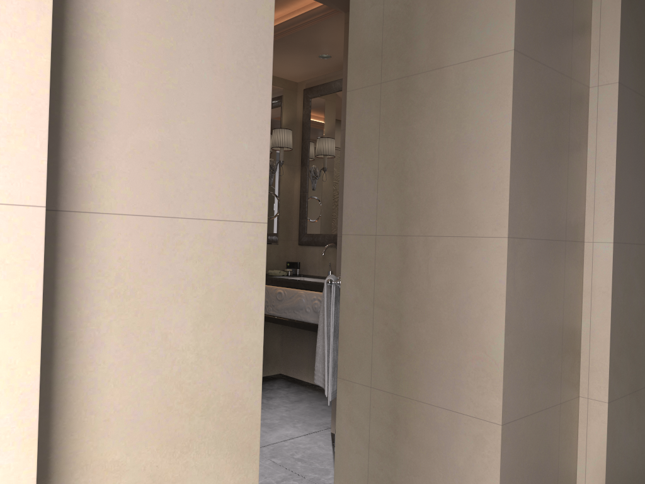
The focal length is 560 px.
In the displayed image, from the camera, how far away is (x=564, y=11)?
6.97 feet

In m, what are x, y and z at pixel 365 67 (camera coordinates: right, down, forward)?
(0.18, -0.75, 2.40)

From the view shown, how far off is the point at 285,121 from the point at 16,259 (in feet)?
13.4

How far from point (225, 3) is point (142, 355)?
71 centimetres

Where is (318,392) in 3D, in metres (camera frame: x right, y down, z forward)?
(-0.03, 1.13, 4.18)

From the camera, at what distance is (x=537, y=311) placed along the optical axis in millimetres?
2033

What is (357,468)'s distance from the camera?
7.78 feet

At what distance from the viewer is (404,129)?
7.31 ft

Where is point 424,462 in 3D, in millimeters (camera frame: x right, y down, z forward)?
(387, 832, 2112)

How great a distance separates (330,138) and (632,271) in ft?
8.60

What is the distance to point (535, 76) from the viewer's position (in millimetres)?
1986

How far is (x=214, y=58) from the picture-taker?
111 centimetres

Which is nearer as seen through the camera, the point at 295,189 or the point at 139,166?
the point at 139,166

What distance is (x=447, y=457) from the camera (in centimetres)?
204

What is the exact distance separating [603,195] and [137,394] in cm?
196

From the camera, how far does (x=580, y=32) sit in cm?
222

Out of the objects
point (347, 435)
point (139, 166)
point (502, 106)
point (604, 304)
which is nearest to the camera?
point (139, 166)

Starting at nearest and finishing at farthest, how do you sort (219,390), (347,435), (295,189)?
(219,390) < (347,435) < (295,189)

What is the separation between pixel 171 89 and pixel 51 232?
344 millimetres

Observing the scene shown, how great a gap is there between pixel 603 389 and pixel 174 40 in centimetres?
206

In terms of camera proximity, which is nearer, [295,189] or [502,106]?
[502,106]

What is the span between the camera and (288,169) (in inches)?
188
